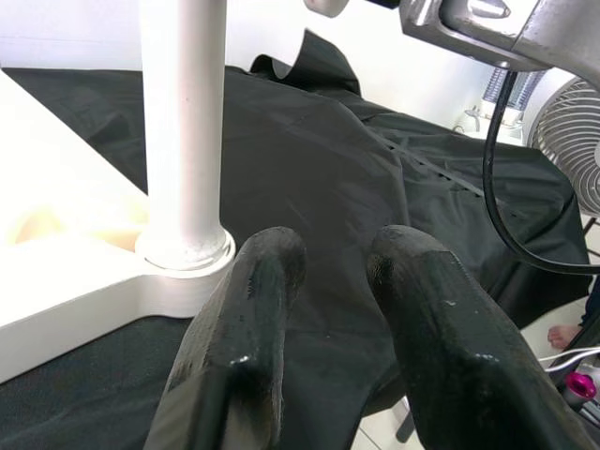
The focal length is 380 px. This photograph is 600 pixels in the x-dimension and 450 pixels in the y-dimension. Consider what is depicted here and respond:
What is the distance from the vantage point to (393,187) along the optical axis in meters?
0.471

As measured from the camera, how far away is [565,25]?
0.115m

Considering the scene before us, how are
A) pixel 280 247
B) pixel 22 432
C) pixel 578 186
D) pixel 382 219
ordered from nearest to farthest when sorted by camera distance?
pixel 280 247
pixel 22 432
pixel 382 219
pixel 578 186

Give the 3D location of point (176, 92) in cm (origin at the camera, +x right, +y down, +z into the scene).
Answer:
(-6.1, -6.3, 18.2)

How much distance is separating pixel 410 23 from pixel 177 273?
17.5 cm

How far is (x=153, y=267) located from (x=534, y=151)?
2.047 ft

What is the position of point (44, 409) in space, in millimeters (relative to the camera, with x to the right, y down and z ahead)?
(-132, 95, 192)

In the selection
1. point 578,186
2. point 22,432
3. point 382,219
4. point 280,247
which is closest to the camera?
point 280,247

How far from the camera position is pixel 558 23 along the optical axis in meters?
0.115

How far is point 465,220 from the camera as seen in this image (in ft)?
1.454

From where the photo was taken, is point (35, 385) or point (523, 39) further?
point (35, 385)

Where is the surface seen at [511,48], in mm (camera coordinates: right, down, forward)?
(66, -56, 121)

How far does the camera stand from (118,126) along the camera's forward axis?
1.548ft

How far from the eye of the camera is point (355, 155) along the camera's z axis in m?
0.527

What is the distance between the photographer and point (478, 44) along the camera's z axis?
123 mm

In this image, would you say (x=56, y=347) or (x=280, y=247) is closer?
(x=280, y=247)

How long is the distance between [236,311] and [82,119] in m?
0.494

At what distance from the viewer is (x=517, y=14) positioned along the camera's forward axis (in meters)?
0.116

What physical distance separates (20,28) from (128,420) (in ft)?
1.972

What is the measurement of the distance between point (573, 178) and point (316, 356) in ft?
1.841

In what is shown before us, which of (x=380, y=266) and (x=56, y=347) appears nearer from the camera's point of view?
(x=380, y=266)

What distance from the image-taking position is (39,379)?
0.670 ft

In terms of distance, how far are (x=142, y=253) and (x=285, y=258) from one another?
17.5 centimetres
